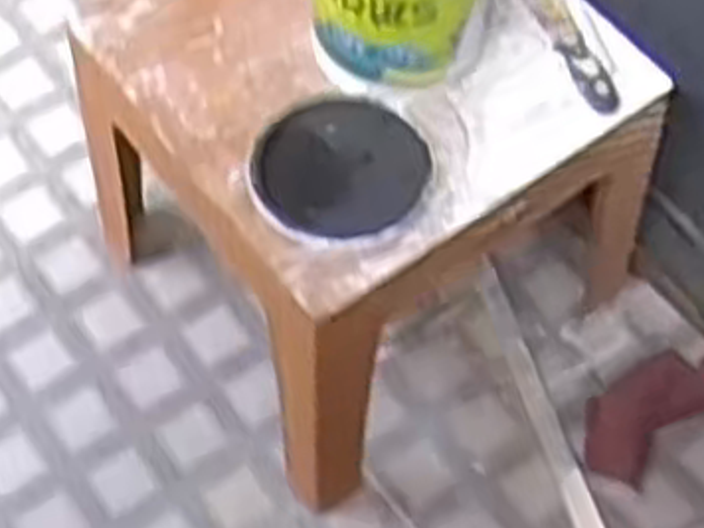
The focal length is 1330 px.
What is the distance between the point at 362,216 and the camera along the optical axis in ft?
4.185

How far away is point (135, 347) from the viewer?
1.679 m

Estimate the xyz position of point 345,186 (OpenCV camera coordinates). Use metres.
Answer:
(-0.007, -0.074, 1.281)

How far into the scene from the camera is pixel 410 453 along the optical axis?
5.308ft

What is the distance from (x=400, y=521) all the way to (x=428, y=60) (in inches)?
23.11

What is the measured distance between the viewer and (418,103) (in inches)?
51.96

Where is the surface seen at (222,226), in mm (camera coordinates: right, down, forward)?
(-124, -36, 1270)

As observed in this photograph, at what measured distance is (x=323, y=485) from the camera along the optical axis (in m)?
1.502

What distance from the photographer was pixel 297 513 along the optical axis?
158.0 centimetres

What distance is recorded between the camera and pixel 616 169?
4.664 feet

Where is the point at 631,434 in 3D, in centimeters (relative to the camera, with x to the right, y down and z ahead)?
(33.2, 20.2, 159.1)

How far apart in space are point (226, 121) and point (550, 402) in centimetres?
59.1

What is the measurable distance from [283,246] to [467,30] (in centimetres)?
28.1

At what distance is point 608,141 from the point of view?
132.2 cm

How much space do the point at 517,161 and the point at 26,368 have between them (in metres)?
0.725

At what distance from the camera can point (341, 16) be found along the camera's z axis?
1.240 meters

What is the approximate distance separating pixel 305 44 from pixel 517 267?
1.627ft
